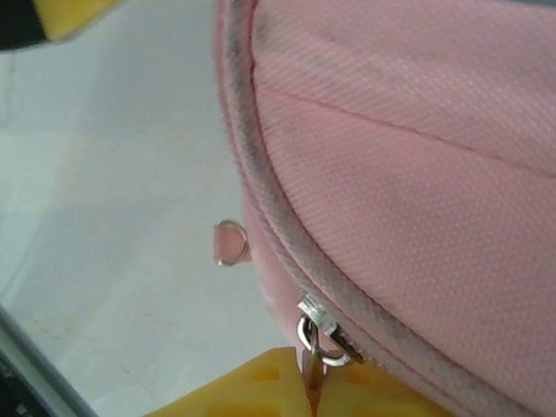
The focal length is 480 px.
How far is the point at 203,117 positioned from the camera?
0.248 meters

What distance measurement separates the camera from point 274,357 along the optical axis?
88 mm

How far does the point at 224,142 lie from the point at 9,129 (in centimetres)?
22.1

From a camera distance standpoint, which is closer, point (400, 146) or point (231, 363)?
point (400, 146)

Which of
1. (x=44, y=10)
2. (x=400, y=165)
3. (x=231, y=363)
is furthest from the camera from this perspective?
(x=231, y=363)

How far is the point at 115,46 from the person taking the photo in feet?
0.926

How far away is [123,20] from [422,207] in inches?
10.32

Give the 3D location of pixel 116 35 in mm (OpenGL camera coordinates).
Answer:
(-93, 100, -281)

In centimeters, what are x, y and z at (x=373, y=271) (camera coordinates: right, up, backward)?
(1.3, -0.9, -6.5)

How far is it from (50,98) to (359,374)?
0.318 meters

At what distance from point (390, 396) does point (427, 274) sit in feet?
0.074

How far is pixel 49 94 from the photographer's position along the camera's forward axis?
0.331 metres

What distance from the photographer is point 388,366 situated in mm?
66

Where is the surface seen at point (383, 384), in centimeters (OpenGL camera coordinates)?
(1.7, -2.8, -7.5)

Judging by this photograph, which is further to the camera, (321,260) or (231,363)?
(231,363)

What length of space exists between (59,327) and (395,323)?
1.157 ft

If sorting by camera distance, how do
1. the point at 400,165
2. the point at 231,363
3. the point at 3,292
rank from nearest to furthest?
the point at 400,165, the point at 231,363, the point at 3,292

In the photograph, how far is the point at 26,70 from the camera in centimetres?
34.6

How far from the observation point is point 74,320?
347 mm

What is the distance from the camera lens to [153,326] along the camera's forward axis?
0.293 meters

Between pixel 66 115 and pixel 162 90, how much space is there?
0.097 metres

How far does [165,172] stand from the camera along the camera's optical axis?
0.269 metres
